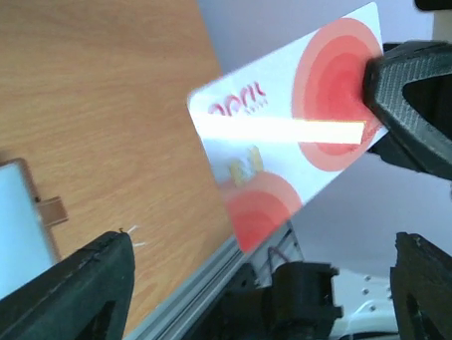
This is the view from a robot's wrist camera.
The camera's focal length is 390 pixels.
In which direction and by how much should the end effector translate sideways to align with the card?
Right 0.4 inches.
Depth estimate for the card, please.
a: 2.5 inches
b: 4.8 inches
b
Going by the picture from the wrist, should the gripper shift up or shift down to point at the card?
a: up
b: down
a
